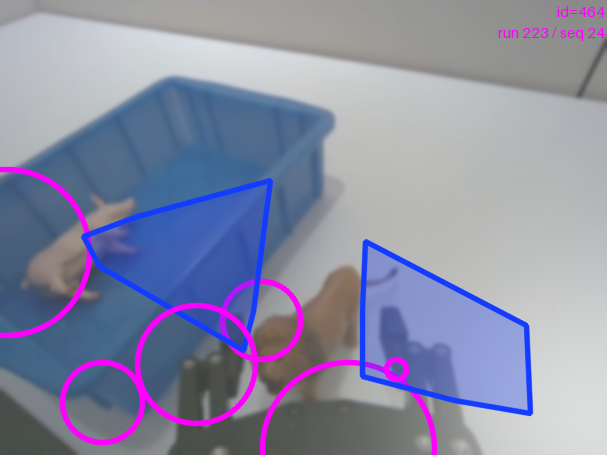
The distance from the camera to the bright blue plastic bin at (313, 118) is 28.3 cm.
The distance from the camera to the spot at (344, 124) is 40.0 cm.
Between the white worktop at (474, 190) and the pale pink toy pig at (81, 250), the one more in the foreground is the pale pink toy pig.
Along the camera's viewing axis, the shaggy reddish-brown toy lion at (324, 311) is 19.2 cm out.
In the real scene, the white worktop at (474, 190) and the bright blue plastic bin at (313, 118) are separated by 15.1 cm, point to point.
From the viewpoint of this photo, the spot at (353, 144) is 37.3 cm away.
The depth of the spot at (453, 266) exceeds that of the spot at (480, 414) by 6.6 cm.
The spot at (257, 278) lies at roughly 26.9 cm from the camera.
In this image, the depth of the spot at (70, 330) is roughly 24.9 cm.
